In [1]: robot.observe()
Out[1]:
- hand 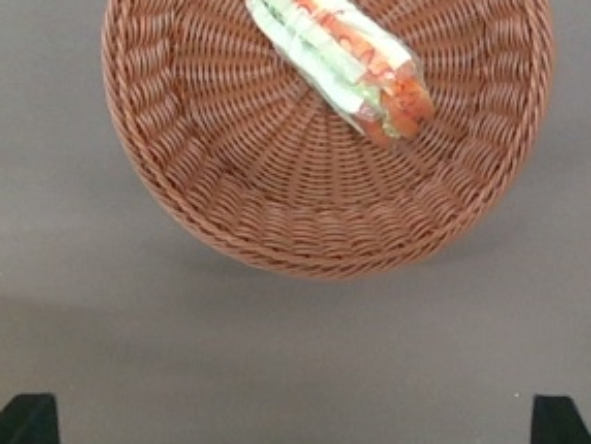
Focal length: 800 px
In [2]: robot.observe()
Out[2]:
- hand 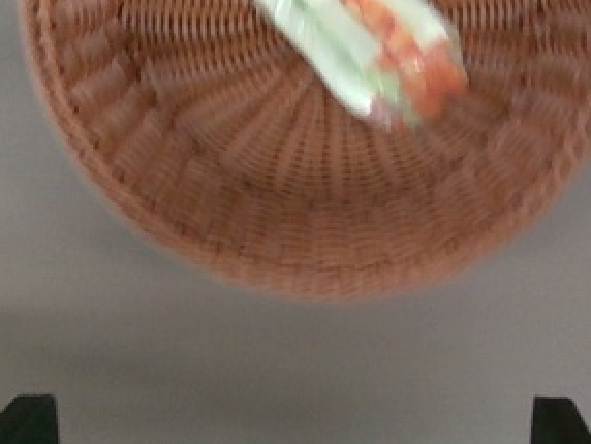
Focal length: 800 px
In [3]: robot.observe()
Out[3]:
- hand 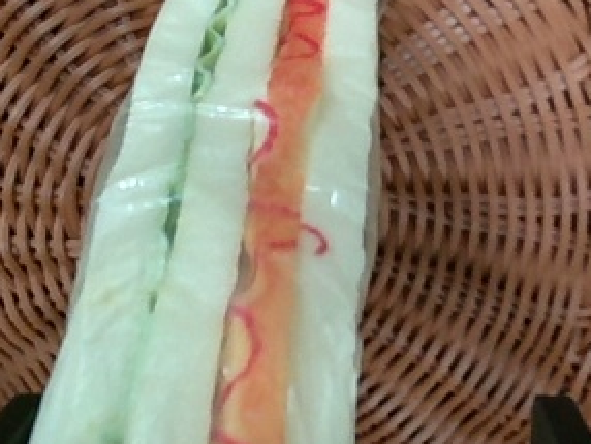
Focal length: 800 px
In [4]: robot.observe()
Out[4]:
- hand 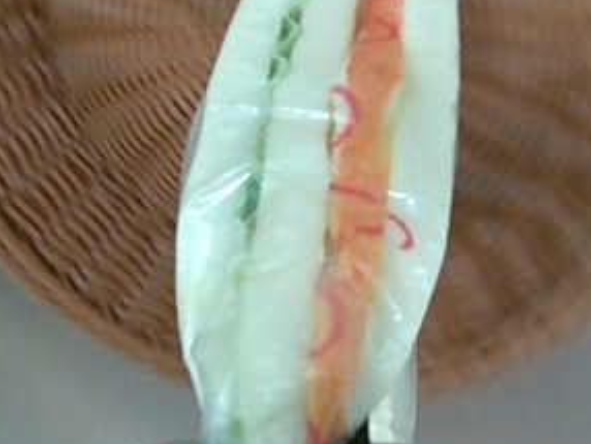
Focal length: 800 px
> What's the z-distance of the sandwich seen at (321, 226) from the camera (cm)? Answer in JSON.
{"estimate_cm": 14.3}
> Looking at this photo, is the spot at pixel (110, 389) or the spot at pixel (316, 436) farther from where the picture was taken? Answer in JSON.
{"estimate": "spot at pixel (110, 389)"}
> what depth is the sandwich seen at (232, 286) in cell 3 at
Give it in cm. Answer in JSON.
{"estimate_cm": 14.3}
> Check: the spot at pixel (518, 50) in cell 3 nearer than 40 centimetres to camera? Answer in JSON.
{"estimate": true}
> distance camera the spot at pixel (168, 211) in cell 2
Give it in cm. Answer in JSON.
{"estimate_cm": 42.9}
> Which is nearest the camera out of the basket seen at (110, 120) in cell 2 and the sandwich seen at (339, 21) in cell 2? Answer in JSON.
{"estimate": "sandwich"}
